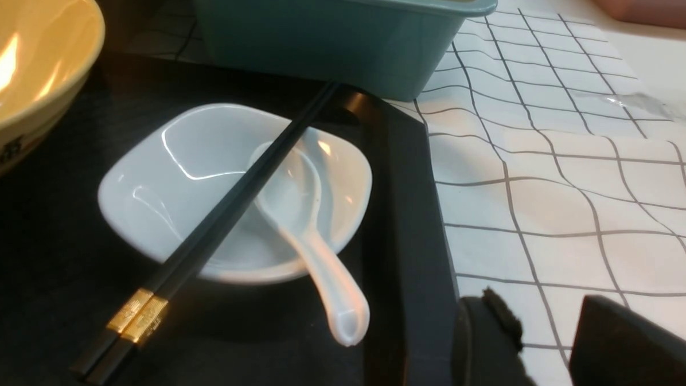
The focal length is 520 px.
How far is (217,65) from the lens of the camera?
39.9cm

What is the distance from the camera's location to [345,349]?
23.9cm

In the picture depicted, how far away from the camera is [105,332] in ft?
0.66

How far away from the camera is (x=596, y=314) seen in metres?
0.10

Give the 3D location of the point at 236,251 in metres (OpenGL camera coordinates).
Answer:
(-0.054, -0.030, -0.262)

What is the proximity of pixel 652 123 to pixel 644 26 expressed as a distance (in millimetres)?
257

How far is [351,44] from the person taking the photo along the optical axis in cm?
37.4

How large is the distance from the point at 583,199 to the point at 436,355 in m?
0.18

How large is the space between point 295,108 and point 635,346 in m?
0.32

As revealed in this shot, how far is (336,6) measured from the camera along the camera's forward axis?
0.35m

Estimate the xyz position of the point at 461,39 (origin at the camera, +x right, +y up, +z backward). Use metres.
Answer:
(0.118, 0.153, -0.519)

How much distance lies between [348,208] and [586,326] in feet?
0.56

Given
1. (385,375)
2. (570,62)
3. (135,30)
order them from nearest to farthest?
(385,375) < (135,30) < (570,62)

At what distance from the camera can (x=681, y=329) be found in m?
0.26

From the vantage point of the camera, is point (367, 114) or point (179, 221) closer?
point (179, 221)

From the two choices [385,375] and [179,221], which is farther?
[179,221]

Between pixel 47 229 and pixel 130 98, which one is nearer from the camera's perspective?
pixel 47 229

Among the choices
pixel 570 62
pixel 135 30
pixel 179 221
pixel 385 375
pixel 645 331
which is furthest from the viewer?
pixel 570 62

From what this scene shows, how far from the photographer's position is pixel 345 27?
1.186 ft

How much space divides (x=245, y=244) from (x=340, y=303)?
0.311 ft

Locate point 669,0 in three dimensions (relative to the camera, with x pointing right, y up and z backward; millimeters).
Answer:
(417, 246, -668)

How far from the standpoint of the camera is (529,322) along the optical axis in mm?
261

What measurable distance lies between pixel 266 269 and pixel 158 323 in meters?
0.05
